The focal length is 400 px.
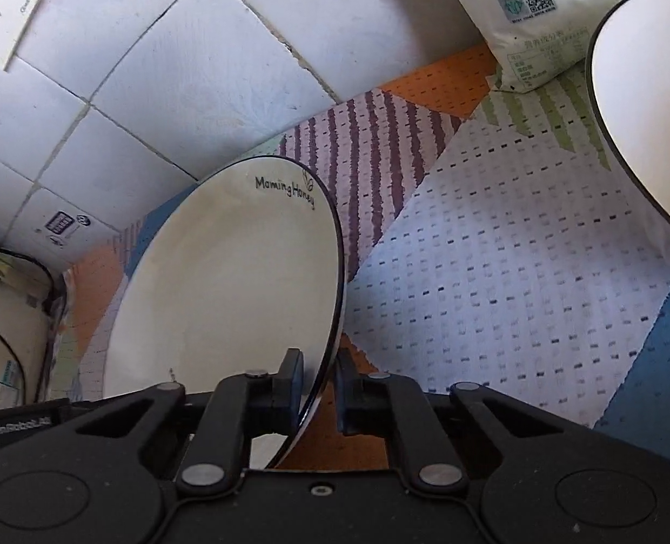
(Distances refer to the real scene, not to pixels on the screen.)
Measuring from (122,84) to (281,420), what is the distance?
0.860 feet

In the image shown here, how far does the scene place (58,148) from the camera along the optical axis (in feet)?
0.946

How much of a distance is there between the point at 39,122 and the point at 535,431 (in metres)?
0.384

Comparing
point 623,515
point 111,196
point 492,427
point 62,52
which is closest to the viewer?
point 623,515

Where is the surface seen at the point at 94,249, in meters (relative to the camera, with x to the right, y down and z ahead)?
(-0.303, -0.028, 0.442)

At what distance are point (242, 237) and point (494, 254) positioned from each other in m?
0.136

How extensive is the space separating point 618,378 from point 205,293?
0.205 metres

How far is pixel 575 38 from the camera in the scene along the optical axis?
0.431 feet

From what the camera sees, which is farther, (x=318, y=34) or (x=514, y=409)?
(x=318, y=34)

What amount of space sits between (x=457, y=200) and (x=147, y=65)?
0.714 ft

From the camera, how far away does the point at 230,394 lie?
86 mm

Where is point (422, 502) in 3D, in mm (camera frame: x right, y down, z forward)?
(13, 35, 53)

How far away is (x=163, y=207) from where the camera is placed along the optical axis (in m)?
0.348

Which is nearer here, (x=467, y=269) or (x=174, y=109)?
(x=467, y=269)

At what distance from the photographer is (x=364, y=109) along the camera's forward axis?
0.232m

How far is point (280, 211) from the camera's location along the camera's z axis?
0.205 metres

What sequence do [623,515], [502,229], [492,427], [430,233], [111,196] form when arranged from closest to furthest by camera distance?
[623,515], [492,427], [502,229], [430,233], [111,196]

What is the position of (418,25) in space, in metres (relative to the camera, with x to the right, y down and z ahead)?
(0.050, -0.143, 0.198)

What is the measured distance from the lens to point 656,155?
0.279ft

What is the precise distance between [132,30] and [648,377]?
1.024ft

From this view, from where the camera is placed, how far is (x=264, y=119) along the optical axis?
272mm

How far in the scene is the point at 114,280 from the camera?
14.51 inches

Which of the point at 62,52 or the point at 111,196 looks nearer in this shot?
the point at 62,52
